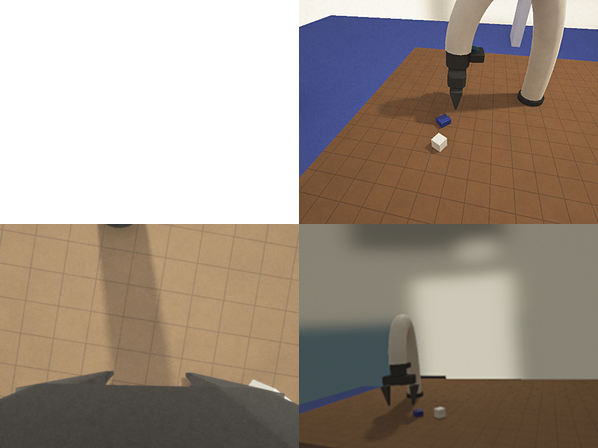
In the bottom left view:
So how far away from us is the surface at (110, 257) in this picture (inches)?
6.8 in

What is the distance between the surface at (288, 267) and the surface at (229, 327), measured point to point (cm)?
14.1 cm

